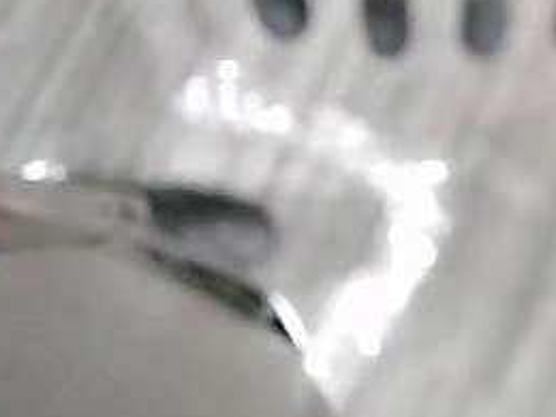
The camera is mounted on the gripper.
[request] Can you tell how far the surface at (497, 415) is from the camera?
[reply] 0.580 meters
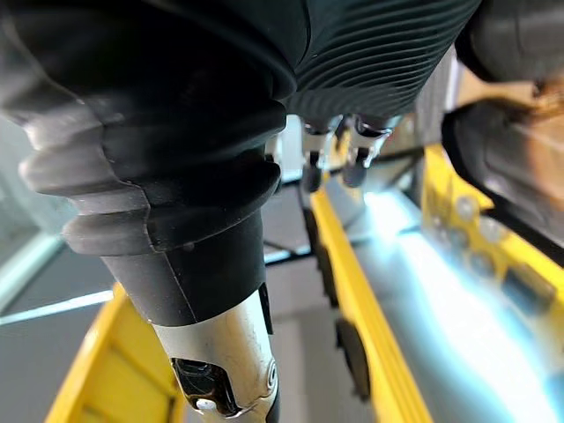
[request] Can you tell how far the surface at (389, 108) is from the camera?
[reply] 0.114 meters
